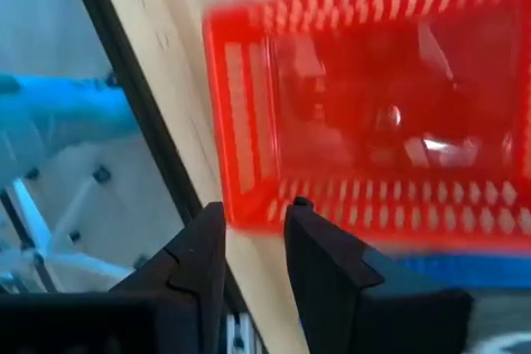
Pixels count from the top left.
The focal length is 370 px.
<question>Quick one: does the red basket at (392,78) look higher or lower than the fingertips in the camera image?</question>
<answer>higher</answer>
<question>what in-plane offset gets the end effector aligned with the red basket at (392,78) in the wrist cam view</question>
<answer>8.2 centimeters right and 2.5 centimeters up</answer>
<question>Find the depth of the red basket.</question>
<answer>19.6 centimeters</answer>
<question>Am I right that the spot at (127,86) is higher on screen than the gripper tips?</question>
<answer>yes</answer>
